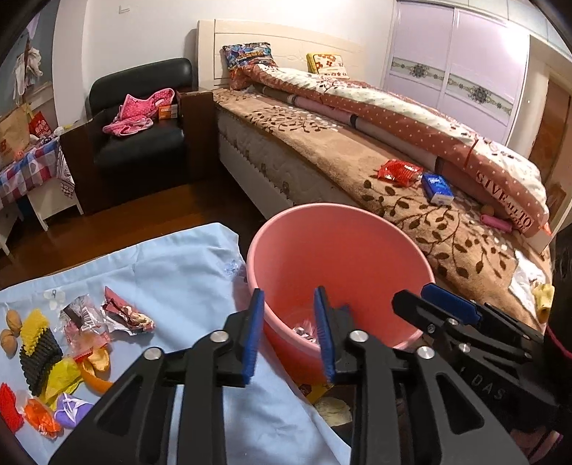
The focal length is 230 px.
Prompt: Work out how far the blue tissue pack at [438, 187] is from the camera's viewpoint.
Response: Around 379 mm.

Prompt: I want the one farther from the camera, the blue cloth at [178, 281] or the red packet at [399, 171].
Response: The red packet.

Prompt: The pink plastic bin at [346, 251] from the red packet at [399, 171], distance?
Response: I'd say 232 mm.

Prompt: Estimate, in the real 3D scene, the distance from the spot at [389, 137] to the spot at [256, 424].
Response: Around 713 mm.

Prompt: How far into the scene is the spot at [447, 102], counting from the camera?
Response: About 1706 mm.

